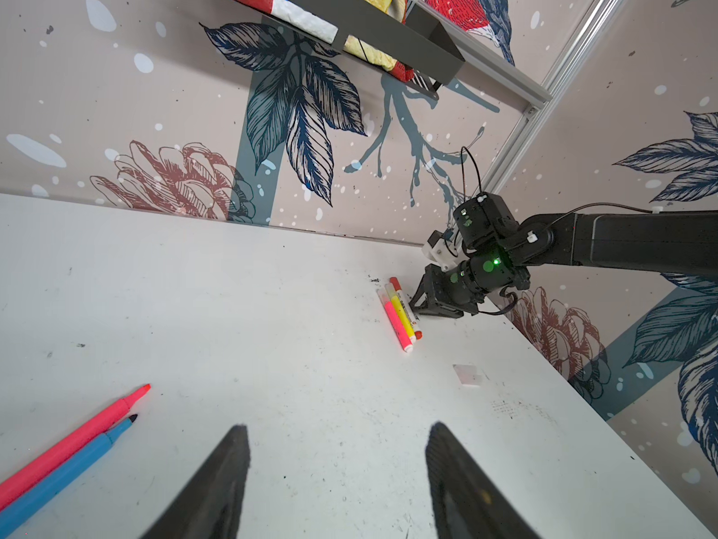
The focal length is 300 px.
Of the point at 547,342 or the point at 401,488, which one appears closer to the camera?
the point at 401,488

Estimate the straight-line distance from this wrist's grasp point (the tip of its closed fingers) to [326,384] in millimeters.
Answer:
306

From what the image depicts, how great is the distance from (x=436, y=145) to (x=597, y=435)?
608 millimetres

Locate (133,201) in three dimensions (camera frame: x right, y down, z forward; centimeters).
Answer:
(-39.7, -11.2, 49.9)

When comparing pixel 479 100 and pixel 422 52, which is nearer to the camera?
pixel 422 52

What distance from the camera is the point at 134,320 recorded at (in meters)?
0.333

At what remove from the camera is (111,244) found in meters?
0.400

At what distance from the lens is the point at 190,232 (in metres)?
0.488

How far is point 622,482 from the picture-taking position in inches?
19.31

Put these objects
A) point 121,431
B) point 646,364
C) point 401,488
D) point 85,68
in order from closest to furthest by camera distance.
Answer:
point 121,431 < point 401,488 < point 85,68 < point 646,364

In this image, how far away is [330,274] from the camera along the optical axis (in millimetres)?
572

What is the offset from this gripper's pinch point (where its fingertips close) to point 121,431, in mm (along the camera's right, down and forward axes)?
(-197, 82, 154)

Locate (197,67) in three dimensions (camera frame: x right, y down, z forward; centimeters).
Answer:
(-25.0, -29.1, 44.2)

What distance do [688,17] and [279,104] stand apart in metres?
0.732

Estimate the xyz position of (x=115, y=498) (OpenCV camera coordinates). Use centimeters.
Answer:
(-19.0, 16.6, 22.4)

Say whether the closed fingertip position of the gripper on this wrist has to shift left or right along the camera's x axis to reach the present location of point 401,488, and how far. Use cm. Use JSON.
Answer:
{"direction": "right", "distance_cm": 5.2}

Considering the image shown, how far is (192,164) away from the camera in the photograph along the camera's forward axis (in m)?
0.514

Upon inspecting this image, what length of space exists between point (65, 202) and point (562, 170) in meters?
0.957

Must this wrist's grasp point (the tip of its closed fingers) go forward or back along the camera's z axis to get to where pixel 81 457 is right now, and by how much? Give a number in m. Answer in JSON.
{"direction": "forward", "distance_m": 0.127}

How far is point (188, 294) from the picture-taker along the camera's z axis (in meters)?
0.393

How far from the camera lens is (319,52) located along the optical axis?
20.09 inches

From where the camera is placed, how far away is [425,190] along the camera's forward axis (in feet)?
2.629

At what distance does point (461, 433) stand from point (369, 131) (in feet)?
1.759

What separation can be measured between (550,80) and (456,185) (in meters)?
0.288

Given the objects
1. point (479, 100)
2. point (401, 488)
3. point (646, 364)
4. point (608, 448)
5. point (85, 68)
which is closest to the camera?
point (401, 488)

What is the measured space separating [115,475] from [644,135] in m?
0.913

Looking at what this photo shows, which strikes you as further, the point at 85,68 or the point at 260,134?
the point at 260,134
